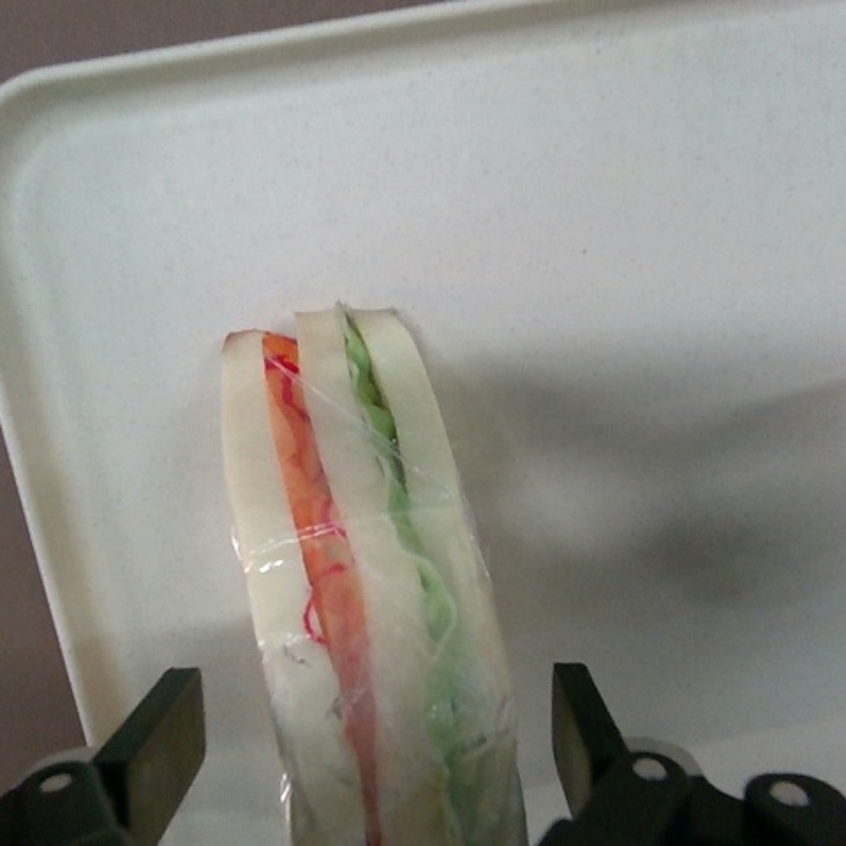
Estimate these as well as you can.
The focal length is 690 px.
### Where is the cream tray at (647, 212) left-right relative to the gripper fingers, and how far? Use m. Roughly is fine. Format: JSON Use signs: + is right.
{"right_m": 0.07}

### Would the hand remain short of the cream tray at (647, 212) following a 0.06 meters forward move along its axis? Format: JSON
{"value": false}

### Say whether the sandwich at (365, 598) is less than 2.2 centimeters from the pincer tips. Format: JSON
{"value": false}

